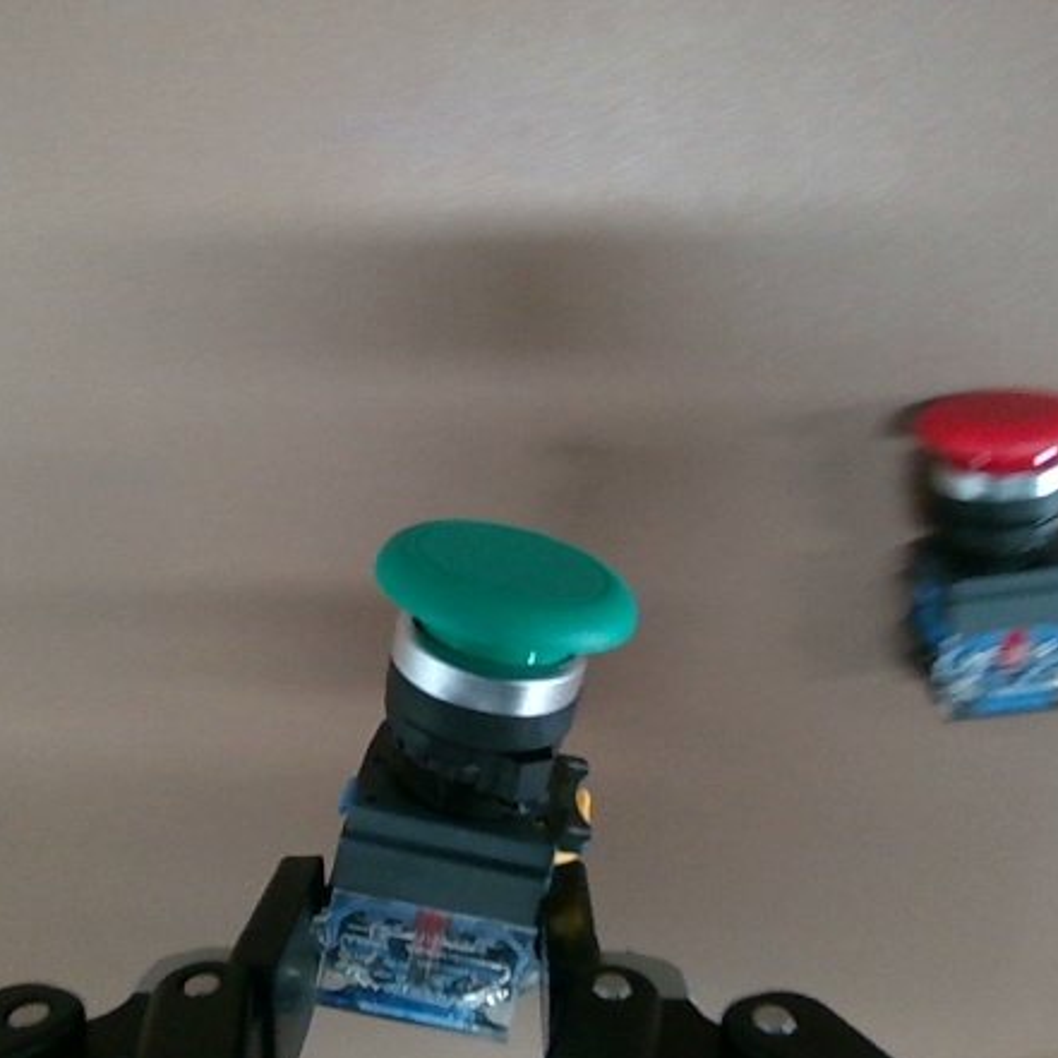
Moving the red-capped button at 1006,430 horizontally to reach the green-capped button at 517,600: right or left?
=> left
The green-capped button at 517,600 is fixed. To meet it, should the red-capped button at 1006,430 go farther from the camera or closer to the camera? Reply with one of those two words.
=> closer
Toward the green-capped button at 517,600, does the red-capped button at 1006,430 need to move up or down in the image?
=> down
